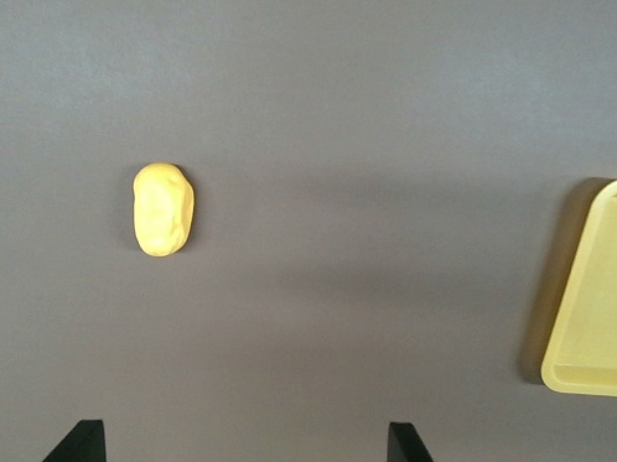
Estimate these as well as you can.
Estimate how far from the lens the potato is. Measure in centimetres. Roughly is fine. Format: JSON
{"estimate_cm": 46}
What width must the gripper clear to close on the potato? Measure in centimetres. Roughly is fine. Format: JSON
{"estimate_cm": 6}
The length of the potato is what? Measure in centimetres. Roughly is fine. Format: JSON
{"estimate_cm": 9}
